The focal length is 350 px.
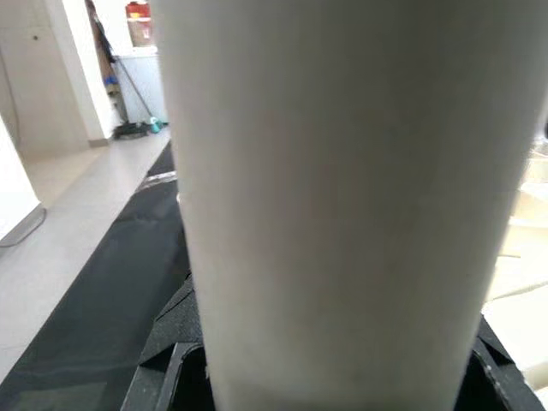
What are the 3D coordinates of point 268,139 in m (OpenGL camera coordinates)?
(-0.001, 0.008, -0.042)

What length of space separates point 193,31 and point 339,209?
0.03m

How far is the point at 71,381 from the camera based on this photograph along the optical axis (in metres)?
0.23

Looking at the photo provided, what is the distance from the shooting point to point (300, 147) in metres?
0.04

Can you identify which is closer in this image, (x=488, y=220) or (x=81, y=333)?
(x=488, y=220)

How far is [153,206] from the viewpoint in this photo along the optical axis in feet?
1.40

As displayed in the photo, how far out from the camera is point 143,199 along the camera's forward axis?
1.465 ft

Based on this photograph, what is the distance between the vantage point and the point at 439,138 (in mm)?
40

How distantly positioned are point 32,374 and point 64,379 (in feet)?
0.09

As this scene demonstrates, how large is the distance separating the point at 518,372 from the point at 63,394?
10.10 inches

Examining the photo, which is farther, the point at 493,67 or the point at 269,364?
the point at 269,364

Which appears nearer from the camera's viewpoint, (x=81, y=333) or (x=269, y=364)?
(x=269, y=364)

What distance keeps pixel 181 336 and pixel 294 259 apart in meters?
0.03

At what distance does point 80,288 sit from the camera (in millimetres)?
308

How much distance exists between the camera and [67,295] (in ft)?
0.99

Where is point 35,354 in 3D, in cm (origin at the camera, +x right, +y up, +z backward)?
(-17.3, -11.1, -25.0)

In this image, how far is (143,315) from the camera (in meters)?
0.28

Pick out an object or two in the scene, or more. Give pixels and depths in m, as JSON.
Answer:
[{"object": "leg", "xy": [334, 188], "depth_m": 0.043}]
